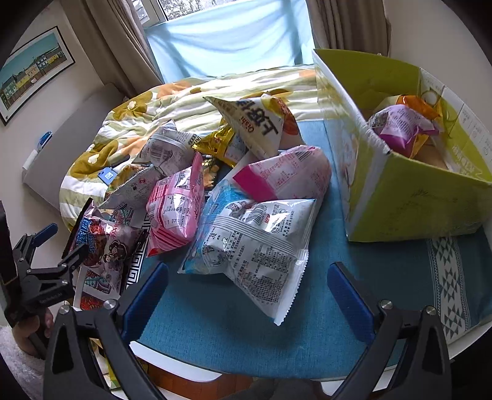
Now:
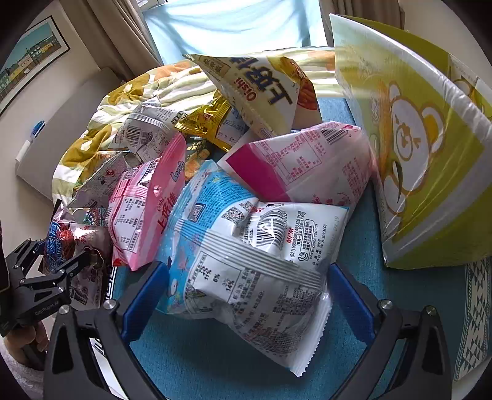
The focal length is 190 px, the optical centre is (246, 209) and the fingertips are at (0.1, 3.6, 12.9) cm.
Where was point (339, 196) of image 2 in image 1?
[310, 193]
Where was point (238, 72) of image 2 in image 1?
[242, 112]
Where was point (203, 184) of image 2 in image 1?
[219, 193]
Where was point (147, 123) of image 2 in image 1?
[168, 143]
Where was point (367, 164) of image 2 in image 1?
[326, 170]
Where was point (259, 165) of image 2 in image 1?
[255, 179]
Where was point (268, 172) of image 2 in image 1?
[262, 183]
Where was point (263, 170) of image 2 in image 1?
[259, 182]
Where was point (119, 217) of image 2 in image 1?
[166, 208]
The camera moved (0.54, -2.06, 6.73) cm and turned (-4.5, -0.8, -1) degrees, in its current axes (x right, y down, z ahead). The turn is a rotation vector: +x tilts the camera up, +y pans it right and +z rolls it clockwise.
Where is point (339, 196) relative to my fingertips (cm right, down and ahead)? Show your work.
Same point in image 1: (310, 193)
Lens distortion: too large to triangulate
Depth: about 11.2 cm
Right of the camera: about 6.0 cm
Down from the camera: about -0.9 cm
From the fingertips = (right, down, depth) - fingertips = (6.0, -0.9, 11.2) - (0.1, 3.6, 12.9) = (5.9, -4.5, -1.7) cm
Between the fingers? no
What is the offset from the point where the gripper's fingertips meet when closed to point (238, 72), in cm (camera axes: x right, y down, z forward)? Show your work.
Same point in image 1: (242, 112)
Lens distortion: too large to triangulate
Depth: about 11.0 cm
Right of the camera: about -0.6 cm
Down from the camera: about -9.9 cm
From the fingertips = (right, down, depth) - fingertips = (-0.6, -9.9, 11.0) - (0.1, 3.6, 12.9) = (-0.7, -13.5, -1.9) cm
Between the fingers? no
